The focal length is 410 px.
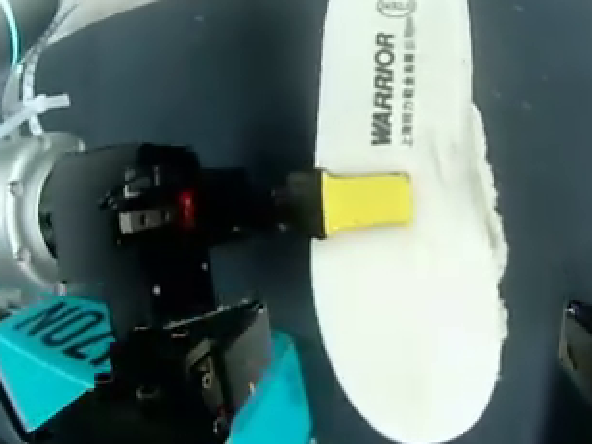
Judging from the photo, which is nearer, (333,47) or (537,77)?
(333,47)

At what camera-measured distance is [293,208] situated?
0.16 meters

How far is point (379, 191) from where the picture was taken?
0.16m

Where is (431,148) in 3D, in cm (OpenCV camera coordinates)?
(5.7, -3.1, 16.3)

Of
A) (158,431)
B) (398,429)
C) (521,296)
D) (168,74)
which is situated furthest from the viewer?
(168,74)

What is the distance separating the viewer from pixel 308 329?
409 millimetres

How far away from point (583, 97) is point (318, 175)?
0.27m

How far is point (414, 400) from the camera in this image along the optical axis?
17.7cm

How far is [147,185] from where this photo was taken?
15.1 centimetres

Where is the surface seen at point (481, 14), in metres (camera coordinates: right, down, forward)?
(0.150, -0.177, 0.285)

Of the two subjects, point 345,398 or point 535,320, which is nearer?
point 535,320

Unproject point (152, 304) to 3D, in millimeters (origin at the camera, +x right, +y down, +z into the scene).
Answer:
(-67, 38, 176)

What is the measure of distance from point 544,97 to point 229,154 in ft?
0.97

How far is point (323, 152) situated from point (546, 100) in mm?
235

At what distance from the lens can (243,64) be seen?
1.209ft

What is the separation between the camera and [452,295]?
0.551 feet

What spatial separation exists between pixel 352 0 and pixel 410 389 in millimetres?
182

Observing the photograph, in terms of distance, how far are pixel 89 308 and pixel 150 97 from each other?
0.28 m

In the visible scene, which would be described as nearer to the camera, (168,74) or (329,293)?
(329,293)

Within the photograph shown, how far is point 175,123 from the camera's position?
0.41m

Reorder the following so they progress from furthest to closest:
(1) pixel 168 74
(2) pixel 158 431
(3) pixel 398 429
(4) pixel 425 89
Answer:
(1) pixel 168 74, (3) pixel 398 429, (4) pixel 425 89, (2) pixel 158 431

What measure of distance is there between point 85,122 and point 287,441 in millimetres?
425

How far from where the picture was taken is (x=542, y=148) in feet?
0.97
